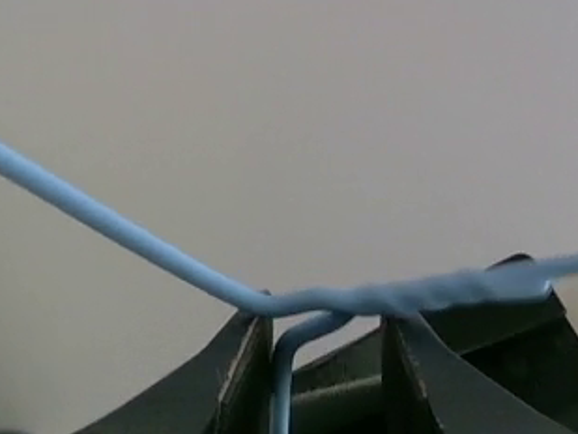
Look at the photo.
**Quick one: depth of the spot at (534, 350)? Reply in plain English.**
That's 19.7 centimetres.

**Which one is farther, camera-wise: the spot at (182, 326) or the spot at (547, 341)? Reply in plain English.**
The spot at (182, 326) lies farther out.

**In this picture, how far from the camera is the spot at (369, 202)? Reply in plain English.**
That's 57.7 centimetres.

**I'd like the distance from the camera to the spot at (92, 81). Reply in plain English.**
I'd say 57.9 centimetres.

